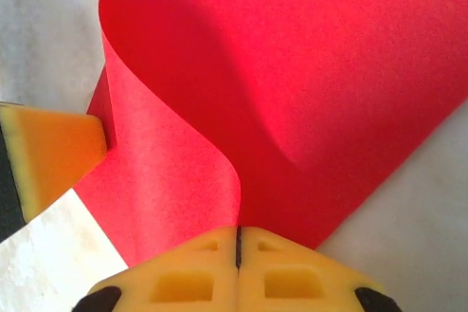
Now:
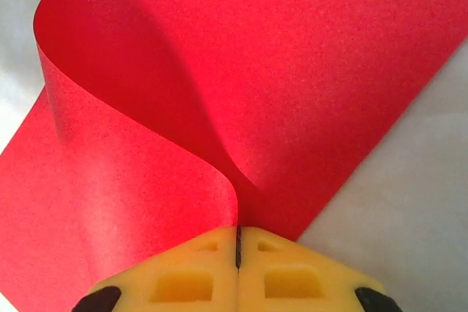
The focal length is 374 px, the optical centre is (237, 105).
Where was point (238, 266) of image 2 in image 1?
on the gripper
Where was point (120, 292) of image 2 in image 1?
on the gripper
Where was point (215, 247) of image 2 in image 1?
on the gripper
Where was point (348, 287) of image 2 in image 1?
on the gripper
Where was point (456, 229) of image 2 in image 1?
out of view
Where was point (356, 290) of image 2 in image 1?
on the gripper
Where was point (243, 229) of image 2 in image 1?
on the gripper
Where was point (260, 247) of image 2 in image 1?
on the gripper
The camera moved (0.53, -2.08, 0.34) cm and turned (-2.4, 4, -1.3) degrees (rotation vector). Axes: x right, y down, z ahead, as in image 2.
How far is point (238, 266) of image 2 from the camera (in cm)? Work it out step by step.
Same point in image 1: it moves with the camera, so can't triangulate
Depth ≈ 7.0 cm
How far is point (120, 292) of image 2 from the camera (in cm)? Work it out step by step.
Same point in image 1: it moves with the camera, so can't triangulate
Depth ≈ 6.1 cm
